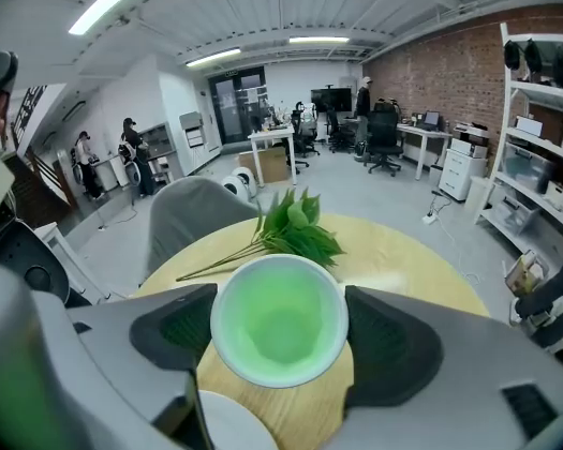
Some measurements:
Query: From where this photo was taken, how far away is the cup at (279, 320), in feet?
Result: around 0.3 feet
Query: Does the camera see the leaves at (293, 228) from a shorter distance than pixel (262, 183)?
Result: yep
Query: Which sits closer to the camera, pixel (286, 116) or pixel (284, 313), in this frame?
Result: pixel (284, 313)
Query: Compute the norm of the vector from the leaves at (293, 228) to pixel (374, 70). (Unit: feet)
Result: around 18.4 feet
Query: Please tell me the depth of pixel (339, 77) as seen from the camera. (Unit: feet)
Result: around 12.2 feet
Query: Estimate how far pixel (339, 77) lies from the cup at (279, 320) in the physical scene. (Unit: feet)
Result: around 20.3 feet
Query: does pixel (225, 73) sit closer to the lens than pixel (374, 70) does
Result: nope
